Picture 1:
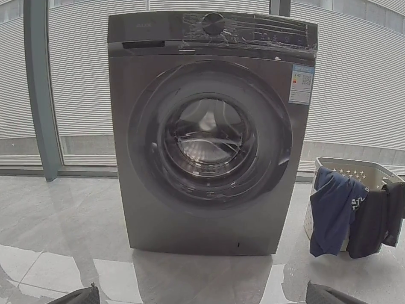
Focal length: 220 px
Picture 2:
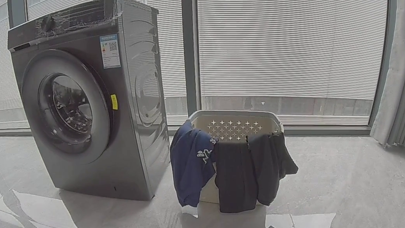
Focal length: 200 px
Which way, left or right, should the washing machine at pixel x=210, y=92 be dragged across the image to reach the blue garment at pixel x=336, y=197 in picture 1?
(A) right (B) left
A
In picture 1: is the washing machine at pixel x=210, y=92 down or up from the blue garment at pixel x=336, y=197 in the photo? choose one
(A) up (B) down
A
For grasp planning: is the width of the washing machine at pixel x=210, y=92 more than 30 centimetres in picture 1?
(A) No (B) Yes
B
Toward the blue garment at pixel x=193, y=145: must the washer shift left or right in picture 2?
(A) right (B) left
A
